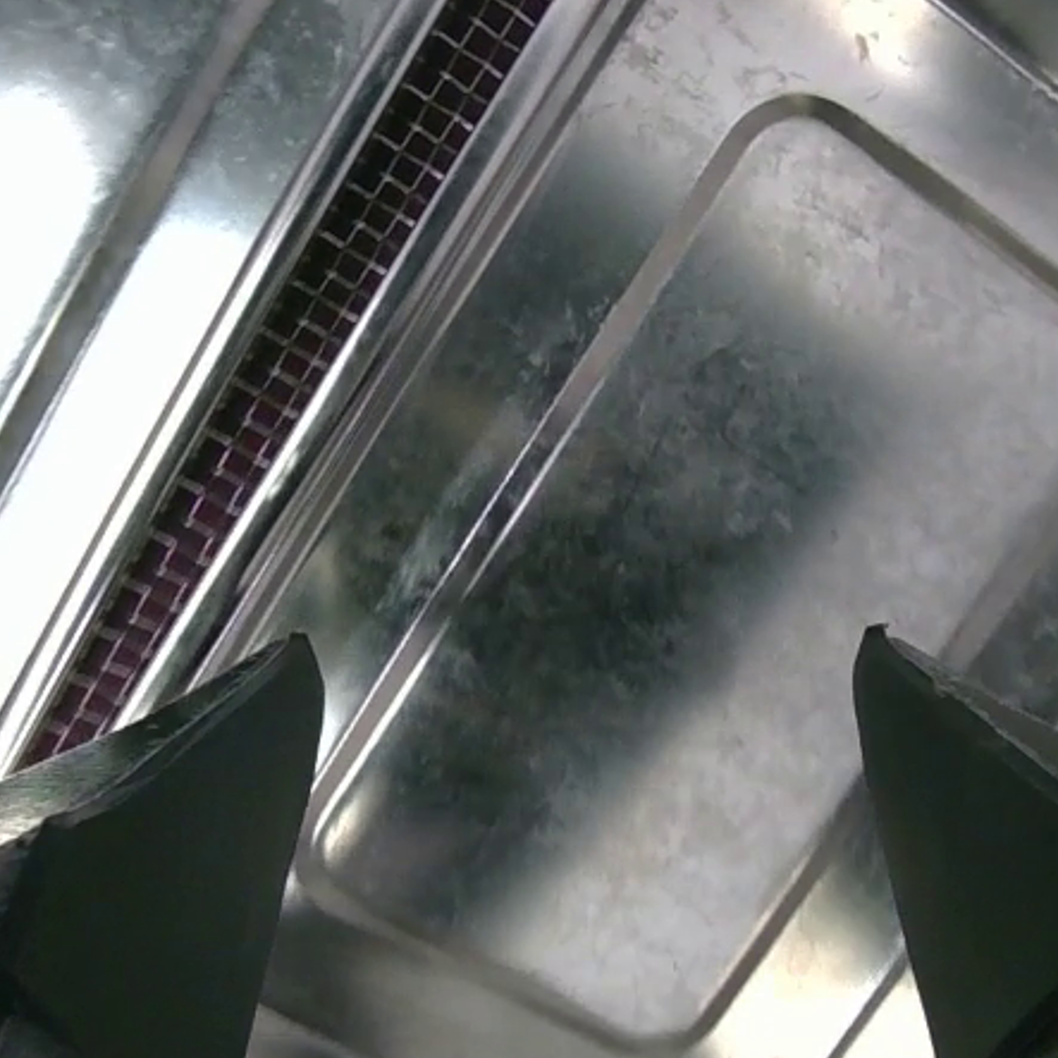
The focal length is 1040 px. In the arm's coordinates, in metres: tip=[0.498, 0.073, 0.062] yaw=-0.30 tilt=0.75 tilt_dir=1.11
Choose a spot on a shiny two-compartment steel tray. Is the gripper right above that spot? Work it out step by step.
Shiny two-compartment steel tray: at (908, 323)
Going straight down, the gripper lands at: (555, 600)
Offset right in the image ≈ 0.064 m
Offset up in the image ≈ 0.049 m
Image right, in the arm's axes = (cos(yaw), sin(yaw)) = (cos(-0.30), sin(-0.30)) = (0.955, -0.296)
Image up, in the arm's axes = (-sin(yaw), cos(yaw)) = (0.296, 0.955)
Move = offset right * image right + offset up * image up = 0.064 * (0.955, -0.296) + 0.049 * (0.296, 0.955) = (0.076, 0.028) m
New position = tip + move = (0.498, 0.073) + (0.076, 0.028) = (0.574, 0.101) m
Length of the move = sqrt(0.076^2 + 0.028^2) = 0.081 m
Lined up (within 0.02 m)? 0.081 >= 0.02, so no
